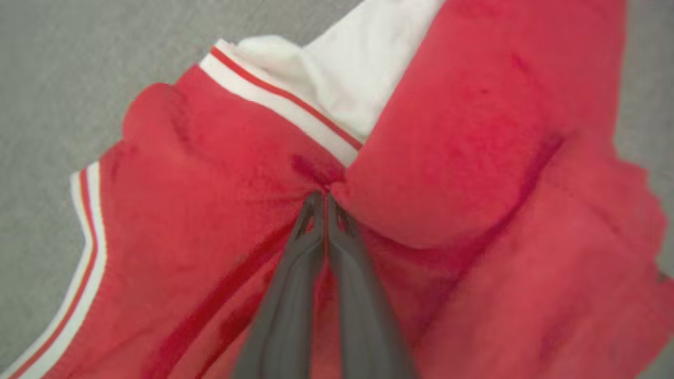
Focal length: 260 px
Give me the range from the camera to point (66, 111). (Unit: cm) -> About 14.0 centimeters from the camera.
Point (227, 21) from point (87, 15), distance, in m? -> 0.097 meters
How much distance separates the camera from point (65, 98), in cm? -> Roughly 14.2 centimeters from the viewpoint.
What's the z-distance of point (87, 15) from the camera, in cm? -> Point (87, 15) sits about 15.0 centimeters away.
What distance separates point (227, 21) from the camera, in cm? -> Point (227, 21) sits about 13.9 centimeters away.
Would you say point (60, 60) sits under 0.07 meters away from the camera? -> no
